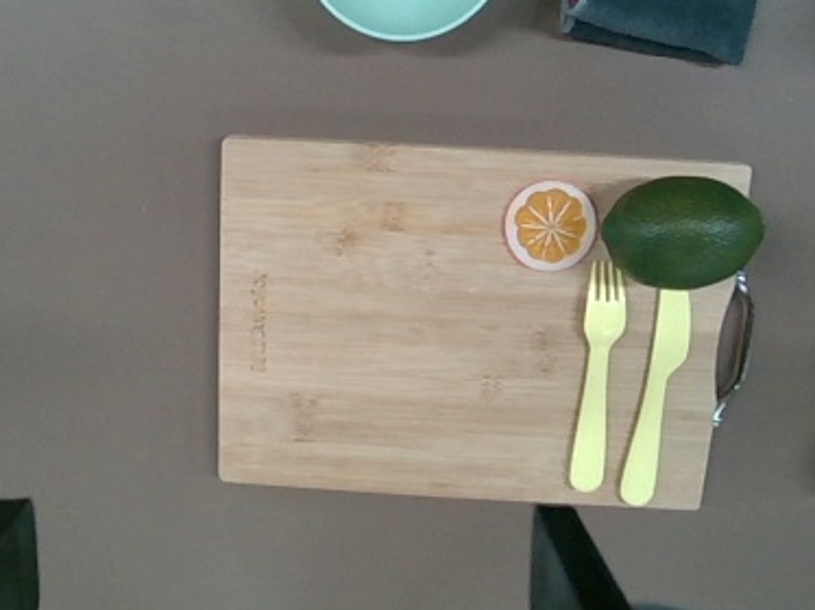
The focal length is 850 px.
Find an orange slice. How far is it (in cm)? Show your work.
Location: (552, 221)
Endpoints: (550, 181), (550, 271)
Size in pixels = 271 - 181 = 90 px
True size ≈ 5.7 cm
Distance = focal length · true size / size in pixels = 850 · 5.7 / 90 = 53.8 cm
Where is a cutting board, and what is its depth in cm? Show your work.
Location: (402, 362)
Endpoints: (467, 498), (486, 148)
Size in pixels = √((486 - 467)² + (498 - 148)²) = 351 px
True size ≈ 24.0 cm
Distance = focal length · true size / size in pixels = 850 · 24.0 / 351 = 58.1 cm
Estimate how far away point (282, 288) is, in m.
0.55
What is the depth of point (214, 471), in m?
0.59
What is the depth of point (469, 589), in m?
0.60
